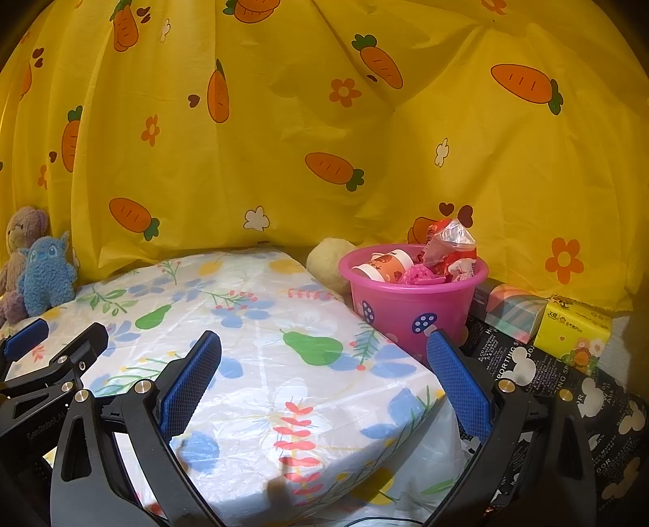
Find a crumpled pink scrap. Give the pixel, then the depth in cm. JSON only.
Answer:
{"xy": [420, 276], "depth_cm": 32.7}

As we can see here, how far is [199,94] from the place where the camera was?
39.7 centimetres

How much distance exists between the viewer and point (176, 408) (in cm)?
6.3

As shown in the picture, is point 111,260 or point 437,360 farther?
point 111,260

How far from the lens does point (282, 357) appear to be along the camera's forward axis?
291mm

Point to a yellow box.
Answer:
(575, 332)

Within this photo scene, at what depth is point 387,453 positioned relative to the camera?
0.184 m

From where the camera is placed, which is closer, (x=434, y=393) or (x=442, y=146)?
(x=434, y=393)

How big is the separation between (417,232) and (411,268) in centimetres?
29.0

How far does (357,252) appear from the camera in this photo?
0.455m

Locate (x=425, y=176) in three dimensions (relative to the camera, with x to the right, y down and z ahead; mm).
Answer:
(253, -219, 550)

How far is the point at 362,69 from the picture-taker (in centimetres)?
49.6

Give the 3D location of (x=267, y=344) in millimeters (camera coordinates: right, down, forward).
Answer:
(-73, 105, 316)

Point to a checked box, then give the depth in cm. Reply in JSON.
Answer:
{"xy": [511, 312], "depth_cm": 35.0}

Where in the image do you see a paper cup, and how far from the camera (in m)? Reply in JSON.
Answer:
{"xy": [385, 264], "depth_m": 0.352}

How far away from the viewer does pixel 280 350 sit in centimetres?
30.5

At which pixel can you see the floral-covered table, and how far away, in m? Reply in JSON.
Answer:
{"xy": [264, 324], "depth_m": 0.359}

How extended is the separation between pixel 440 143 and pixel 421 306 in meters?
0.417

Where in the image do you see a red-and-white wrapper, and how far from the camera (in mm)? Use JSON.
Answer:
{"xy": [450, 247], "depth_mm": 309}

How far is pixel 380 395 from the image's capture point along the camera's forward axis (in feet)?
0.745

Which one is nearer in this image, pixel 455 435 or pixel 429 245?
pixel 455 435

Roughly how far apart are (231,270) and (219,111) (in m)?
0.354

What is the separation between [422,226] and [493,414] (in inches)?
22.72
